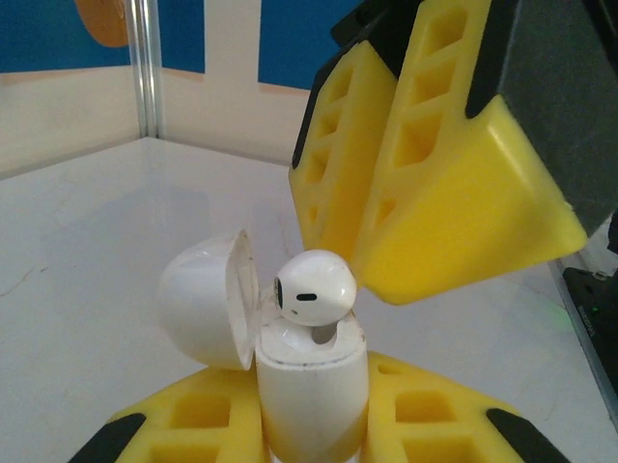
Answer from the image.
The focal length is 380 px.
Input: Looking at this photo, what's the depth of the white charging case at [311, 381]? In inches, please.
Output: Its depth is about 2.3 inches.
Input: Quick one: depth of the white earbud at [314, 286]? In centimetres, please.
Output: Somewhere near 6.4 centimetres.
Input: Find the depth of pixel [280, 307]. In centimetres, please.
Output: About 6.7 centimetres from the camera.
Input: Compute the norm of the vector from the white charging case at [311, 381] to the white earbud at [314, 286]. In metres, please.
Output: About 0.015 metres, straight-line.
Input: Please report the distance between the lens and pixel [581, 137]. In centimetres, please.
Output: Roughly 6.5 centimetres.
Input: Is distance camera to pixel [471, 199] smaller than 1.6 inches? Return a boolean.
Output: false
